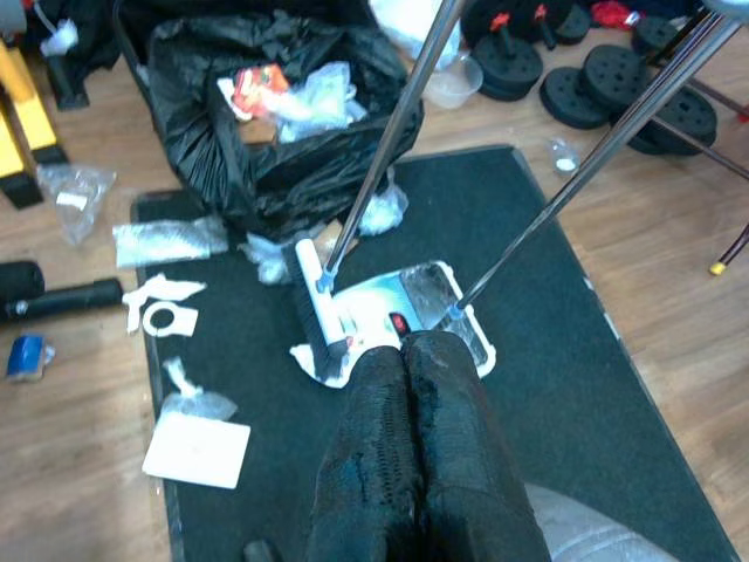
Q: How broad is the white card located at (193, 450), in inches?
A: 3.8
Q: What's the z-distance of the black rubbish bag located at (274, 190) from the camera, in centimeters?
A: 85.2
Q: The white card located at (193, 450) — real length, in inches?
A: 5.6
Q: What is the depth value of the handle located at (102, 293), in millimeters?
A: 797
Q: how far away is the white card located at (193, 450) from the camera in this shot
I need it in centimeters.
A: 75.1
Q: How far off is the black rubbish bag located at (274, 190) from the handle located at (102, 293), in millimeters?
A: 339
